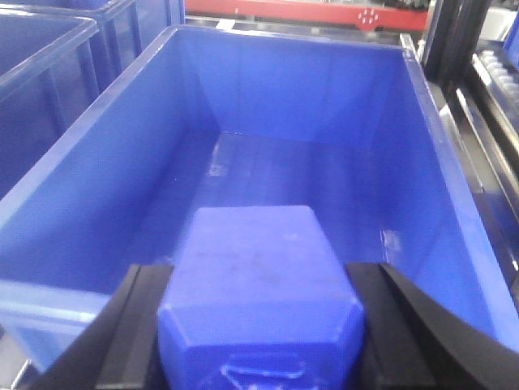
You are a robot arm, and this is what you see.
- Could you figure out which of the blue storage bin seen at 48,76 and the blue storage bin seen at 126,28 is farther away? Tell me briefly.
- The blue storage bin seen at 126,28 is further.
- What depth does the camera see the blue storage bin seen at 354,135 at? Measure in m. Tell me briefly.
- Somewhere near 0.654 meters.
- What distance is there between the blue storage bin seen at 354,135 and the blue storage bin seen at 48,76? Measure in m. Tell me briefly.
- roughly 0.447 meters
